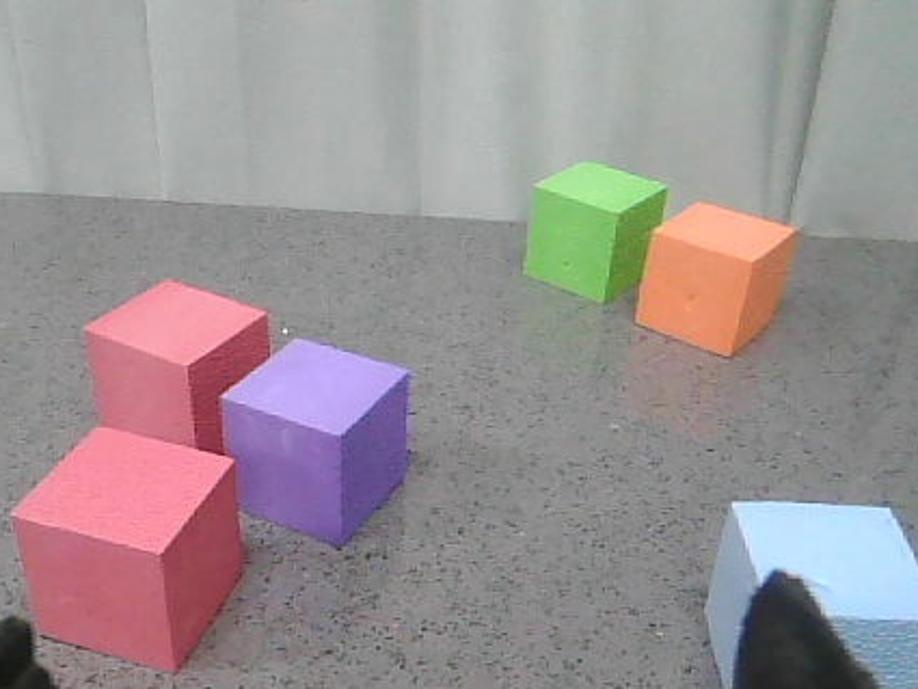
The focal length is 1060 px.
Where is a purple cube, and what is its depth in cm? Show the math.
Pixel: (316, 420)
Edges: (286, 526), (338, 350)
Size in the image = sqrt((338 - 286)^2 + (526 - 350)^2) = 184 px
Real size: about 8.2 cm
Distance = focal length * real size / size in the image = 1060 * 8.2 / 184 = 47.2 cm
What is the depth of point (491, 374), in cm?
58.4
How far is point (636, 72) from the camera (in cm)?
68.9
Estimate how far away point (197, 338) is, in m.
0.48
